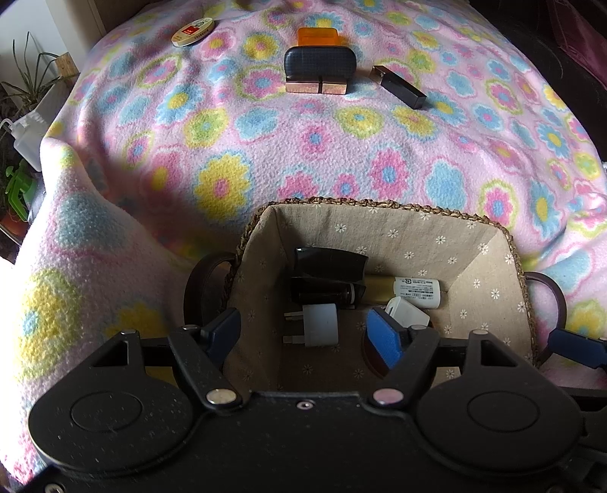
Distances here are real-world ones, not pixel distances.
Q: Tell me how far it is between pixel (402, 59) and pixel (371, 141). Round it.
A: Around 22 centimeters.
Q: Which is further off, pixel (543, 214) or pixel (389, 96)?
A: Pixel (389, 96).
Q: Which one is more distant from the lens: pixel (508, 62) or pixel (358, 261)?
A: Pixel (508, 62).
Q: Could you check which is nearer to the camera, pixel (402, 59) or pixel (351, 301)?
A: Pixel (351, 301).
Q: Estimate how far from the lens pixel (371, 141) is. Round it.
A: Around 25 centimeters.
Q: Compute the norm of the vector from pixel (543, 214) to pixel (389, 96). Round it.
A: Around 23 centimeters.
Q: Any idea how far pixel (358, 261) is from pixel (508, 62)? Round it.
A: Around 51 centimeters.
